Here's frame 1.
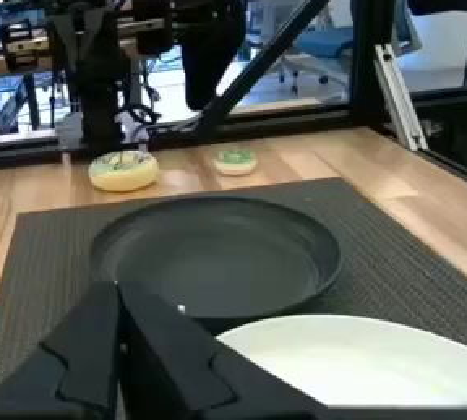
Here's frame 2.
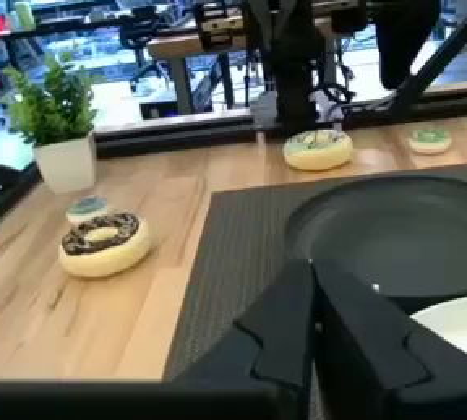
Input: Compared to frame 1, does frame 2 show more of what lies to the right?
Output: no
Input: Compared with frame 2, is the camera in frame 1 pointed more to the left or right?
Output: right
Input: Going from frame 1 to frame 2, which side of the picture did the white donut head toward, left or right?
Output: right
